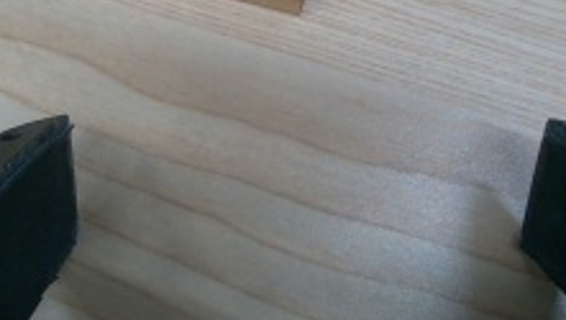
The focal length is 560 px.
From this vantage point, how far off is pixel (434, 14)?
approximately 4.8 inches
Can you tell if pixel (262, 316) is closer to the camera than pixel (152, 14)? Yes or no?
yes
Can you tell how far pixel (354, 275) is from the camera?
approximately 3.9 inches
What's the z-distance of pixel (211, 303) from the camera?
approximately 3.7 inches
